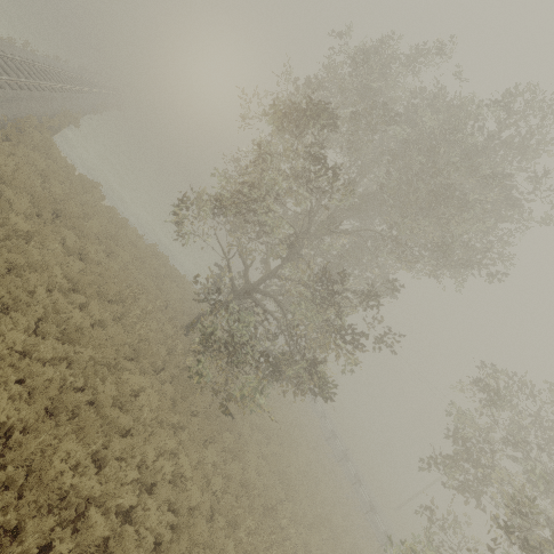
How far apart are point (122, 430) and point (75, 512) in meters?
2.48

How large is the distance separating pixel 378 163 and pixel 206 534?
1447cm

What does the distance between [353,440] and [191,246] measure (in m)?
28.3

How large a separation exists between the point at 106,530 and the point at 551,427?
15361mm

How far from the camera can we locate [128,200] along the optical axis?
87.3 ft

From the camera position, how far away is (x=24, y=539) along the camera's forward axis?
19.8 ft

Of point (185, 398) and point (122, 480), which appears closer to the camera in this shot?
point (122, 480)

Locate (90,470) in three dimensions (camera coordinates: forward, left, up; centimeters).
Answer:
(778, 387, -393)

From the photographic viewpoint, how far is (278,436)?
2090 centimetres

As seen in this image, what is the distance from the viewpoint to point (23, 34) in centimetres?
3215

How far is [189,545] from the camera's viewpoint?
360 inches

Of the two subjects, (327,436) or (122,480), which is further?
(327,436)

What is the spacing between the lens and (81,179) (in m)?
17.8

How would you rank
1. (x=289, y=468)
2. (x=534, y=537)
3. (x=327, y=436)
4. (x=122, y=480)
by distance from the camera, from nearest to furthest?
1. (x=122, y=480)
2. (x=534, y=537)
3. (x=289, y=468)
4. (x=327, y=436)

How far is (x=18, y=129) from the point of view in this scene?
1443 centimetres

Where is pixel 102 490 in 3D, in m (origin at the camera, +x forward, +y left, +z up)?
(7.73, 3.59, -4.30)

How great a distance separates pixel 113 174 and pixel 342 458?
2901cm

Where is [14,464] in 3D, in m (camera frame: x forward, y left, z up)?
(6.59, 4.67, -3.27)

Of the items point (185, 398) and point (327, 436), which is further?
point (327, 436)

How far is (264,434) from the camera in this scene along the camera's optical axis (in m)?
19.6

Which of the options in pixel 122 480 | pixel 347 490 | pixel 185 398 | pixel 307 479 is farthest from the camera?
pixel 347 490

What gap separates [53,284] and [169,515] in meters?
6.80
